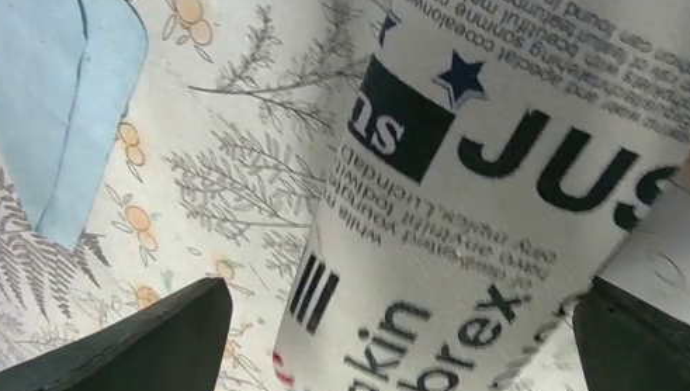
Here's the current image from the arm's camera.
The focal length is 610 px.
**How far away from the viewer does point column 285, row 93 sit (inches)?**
~6.9 inches.

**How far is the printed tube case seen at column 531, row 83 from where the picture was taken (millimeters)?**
~100 millimeters.

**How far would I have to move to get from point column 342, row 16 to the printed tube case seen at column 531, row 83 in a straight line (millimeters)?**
~68 millimeters.

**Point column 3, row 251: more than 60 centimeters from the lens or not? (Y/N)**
N.

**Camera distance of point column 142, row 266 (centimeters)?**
~25.7 centimeters.

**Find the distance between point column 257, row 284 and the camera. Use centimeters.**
~22.1 centimeters.

